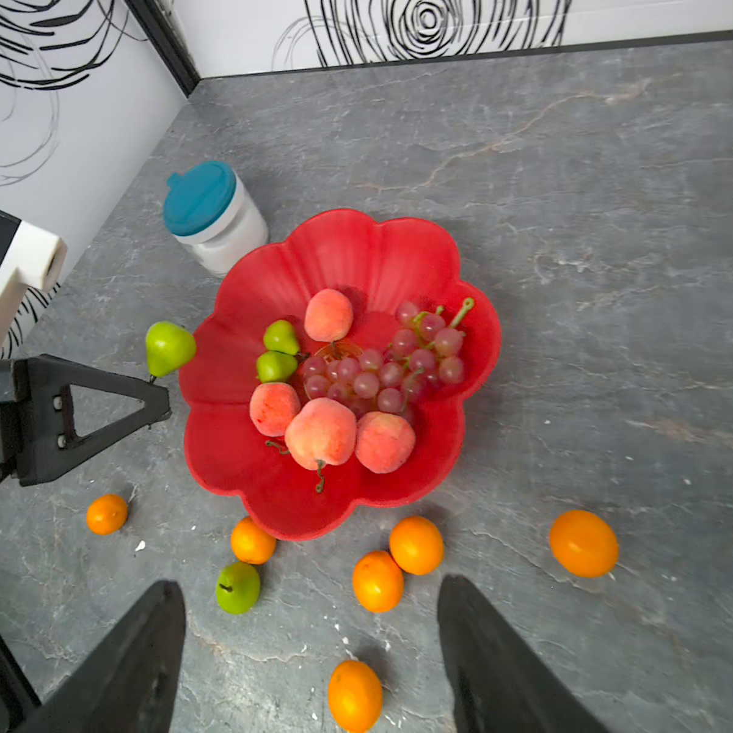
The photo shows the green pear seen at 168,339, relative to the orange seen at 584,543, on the left.
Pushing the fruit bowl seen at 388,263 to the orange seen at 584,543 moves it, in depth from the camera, closer
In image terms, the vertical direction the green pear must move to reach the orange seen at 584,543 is down.
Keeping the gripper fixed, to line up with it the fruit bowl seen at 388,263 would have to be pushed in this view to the left.
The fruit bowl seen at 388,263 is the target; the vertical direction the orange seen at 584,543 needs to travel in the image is up.
